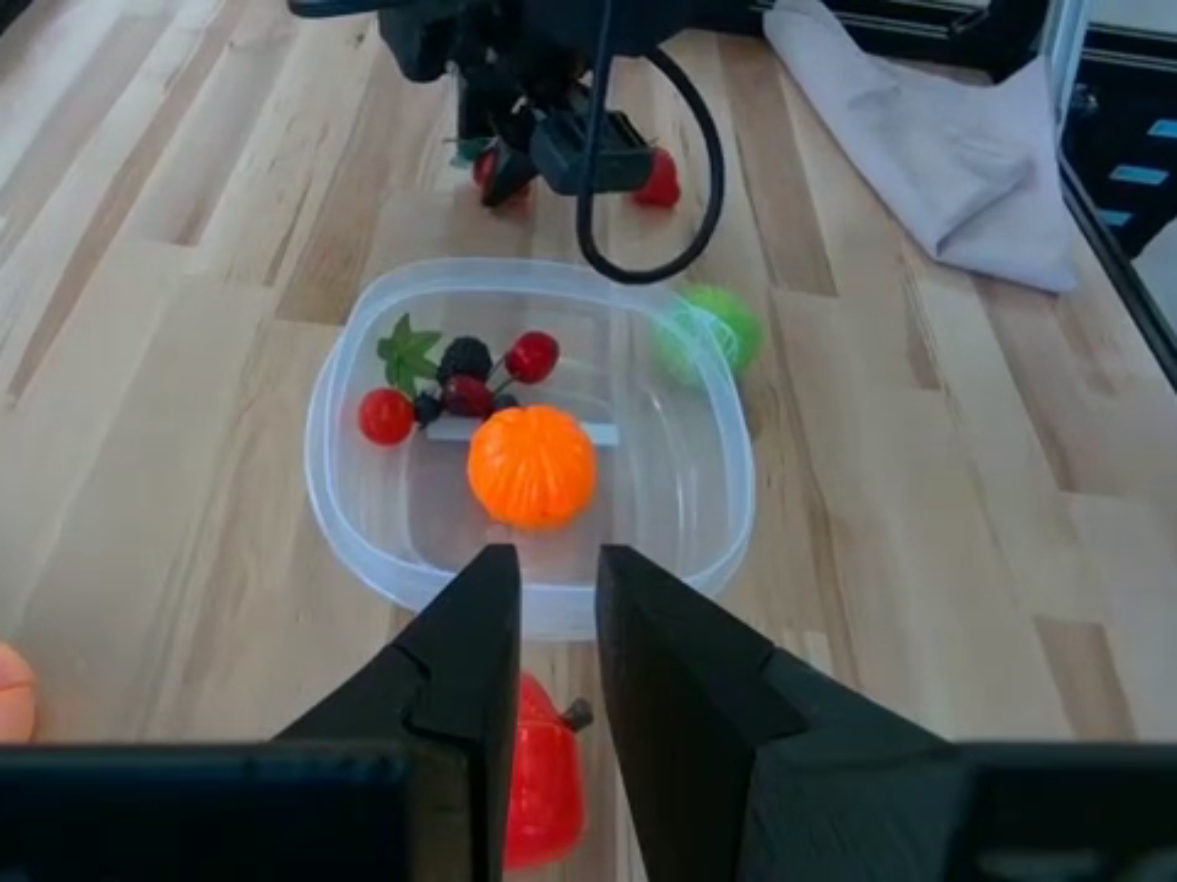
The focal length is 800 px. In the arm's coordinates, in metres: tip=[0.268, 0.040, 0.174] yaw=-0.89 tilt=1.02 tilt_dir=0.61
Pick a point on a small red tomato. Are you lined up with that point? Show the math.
Small red tomato: at (386, 415)
Going straight down, the gripper lands at: (476, 867)
Gap right in the image ≈ -0.043 m
Gap up in the image ≈ 0.173 m
Image right, in the arm's axes = (cos(yaw), sin(yaw)) = (cos(-0.89), sin(-0.89)) = (0.629, -0.777)
Image up, in the arm's axes = (-sin(yaw), cos(yaw)) = (0.777, 0.629)
Move = gap right · image right + gap up · image up = -0.043 · (0.629, -0.777) + 0.173 · (0.777, 0.629) = (0.107, 0.142) m
Goal = tip + move = (0.268, 0.040) + (0.107, 0.142) = (0.375, 0.182) m
Length of the move = √(0.107² + 0.142²) = 0.178 m
Lined up (within 0.02 m)? 0.178 ≥ 0.02, so no
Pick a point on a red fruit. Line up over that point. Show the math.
Red fruit: at (469, 395)
Going straight down, the gripper lands at: (476, 867)
Gap right in the image ≈ -0.007 m
Gap up in the image ≈ 0.187 m
Image right, in the arm's axes = (cos(yaw), sin(yaw)) = (cos(-0.89), sin(-0.89)) = (0.629, -0.777)
Image up, in the arm's axes = (-sin(yaw), cos(yaw)) = (0.777, 0.629)
Move = gap right · image right + gap up · image up = -0.007 · (0.629, -0.777) + 0.187 · (0.777, 0.629) = (0.141, 0.123) m
Goal = tip + move = (0.268, 0.040) + (0.141, 0.123) = (0.409, 0.163) m
Length of the move = √(0.141² + 0.123²) = 0.187 m
Lined up before the move (within 0.02 m)? 0.187 ≥ 0.02, so no
